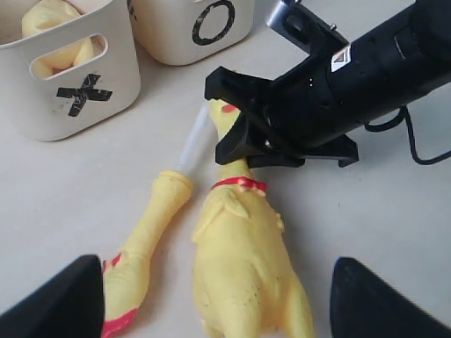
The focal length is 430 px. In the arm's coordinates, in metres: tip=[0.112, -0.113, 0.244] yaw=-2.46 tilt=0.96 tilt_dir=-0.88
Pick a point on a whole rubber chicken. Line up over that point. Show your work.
Whole rubber chicken: pixel (249, 293)
Spot straight below the gripper: below the picture
Offset right in the picture ~ 0.018 m
Offset up in the picture ~ 0.057 m
Picture right, in the arm's axes = (cos(yaw), sin(yaw)) = (cos(-2.46), sin(-2.46)) = (-0.777, -0.630)
Picture up, in the arm's axes = (-sin(yaw), cos(yaw)) = (0.630, -0.777)
Move = offset right * picture right + offset up * picture up = 0.018 * (-0.777, -0.630) + 0.057 * (0.630, -0.777) = (0.022, -0.056) m
Target = tip + move = (0.112, -0.113) + (0.022, -0.056) = (0.134, -0.169) m
Distance to move = sqrt(0.022**2 + (-0.056)**2) = 0.060 m
Lined up to begin with (within 0.02 m)? 0.060 >= 0.02, so no
